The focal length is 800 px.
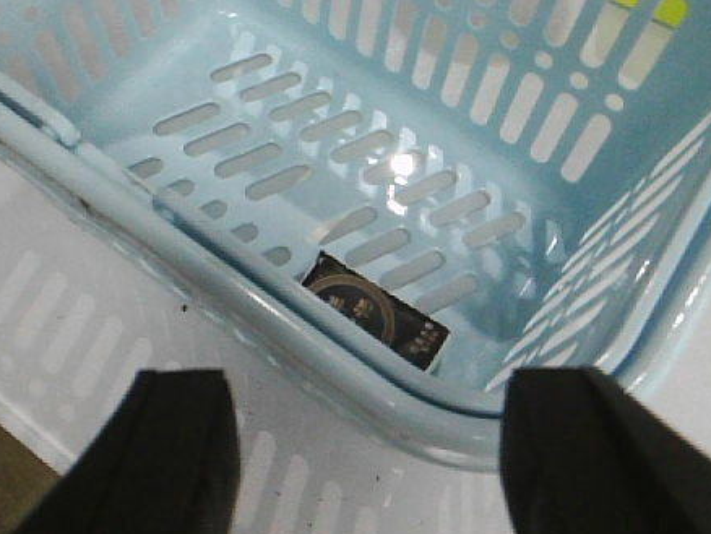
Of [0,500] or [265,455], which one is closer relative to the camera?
[265,455]

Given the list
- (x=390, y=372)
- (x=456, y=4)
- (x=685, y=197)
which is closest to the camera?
(x=390, y=372)

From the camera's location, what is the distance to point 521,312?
411 millimetres

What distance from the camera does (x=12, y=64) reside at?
0.363 m

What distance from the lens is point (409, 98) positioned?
44.6 centimetres

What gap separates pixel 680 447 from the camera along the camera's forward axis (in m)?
0.087

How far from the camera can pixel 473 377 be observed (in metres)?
0.395

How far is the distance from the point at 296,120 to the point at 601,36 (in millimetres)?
177

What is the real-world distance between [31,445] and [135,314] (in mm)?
75

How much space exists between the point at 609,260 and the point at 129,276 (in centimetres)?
24.0

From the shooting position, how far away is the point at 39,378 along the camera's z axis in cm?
38.8

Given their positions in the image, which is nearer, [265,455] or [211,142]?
[265,455]

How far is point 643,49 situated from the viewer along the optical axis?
0.332 meters

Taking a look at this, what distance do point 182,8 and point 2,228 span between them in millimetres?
156

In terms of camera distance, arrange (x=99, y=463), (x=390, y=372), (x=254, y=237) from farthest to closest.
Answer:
1. (x=254, y=237)
2. (x=390, y=372)
3. (x=99, y=463)

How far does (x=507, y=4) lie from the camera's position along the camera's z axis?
359mm

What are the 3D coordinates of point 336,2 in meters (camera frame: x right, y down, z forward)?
(-0.010, -0.144, 0.427)

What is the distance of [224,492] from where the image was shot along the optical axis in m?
0.103

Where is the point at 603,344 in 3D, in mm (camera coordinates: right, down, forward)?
(66, 21, 217)

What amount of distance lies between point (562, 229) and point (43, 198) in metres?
0.278

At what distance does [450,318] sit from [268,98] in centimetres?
16.5

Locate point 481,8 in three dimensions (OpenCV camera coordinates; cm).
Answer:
(5.9, -12.1, 37.0)

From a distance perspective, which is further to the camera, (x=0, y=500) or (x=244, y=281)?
(x=0, y=500)
